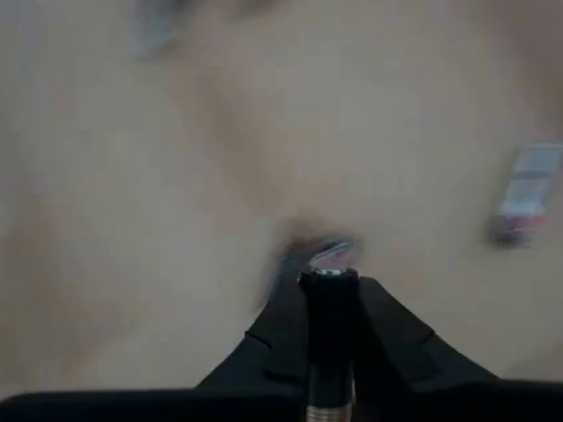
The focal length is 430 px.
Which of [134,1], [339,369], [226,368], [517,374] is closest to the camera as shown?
[226,368]

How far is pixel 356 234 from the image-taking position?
0.628ft

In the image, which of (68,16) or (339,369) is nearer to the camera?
(339,369)

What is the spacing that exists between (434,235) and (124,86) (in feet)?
0.551

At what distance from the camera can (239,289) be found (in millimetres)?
202

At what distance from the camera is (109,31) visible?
22.7 cm

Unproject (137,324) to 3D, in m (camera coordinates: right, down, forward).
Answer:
(-0.071, 0.056, 0.212)

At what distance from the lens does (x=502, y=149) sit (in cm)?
18.1

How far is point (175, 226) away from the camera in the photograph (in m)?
0.211

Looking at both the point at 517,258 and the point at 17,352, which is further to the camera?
the point at 17,352

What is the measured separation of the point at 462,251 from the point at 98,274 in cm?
17.4

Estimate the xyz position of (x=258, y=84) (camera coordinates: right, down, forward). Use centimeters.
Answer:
(-1.1, -6.0, 20.7)

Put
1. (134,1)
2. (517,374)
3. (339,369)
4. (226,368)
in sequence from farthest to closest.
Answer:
(134,1), (517,374), (339,369), (226,368)

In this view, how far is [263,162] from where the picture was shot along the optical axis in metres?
0.203

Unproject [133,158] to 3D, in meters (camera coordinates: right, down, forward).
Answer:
(-0.075, -0.026, 0.219)

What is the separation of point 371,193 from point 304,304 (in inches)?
4.44

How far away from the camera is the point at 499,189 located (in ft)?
0.590

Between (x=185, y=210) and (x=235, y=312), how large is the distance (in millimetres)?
55

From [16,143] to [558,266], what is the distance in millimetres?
270

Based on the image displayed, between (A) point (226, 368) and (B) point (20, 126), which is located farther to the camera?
(B) point (20, 126)

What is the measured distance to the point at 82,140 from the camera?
0.741 ft

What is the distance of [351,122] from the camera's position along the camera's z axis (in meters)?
0.196

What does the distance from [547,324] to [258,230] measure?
0.127 meters
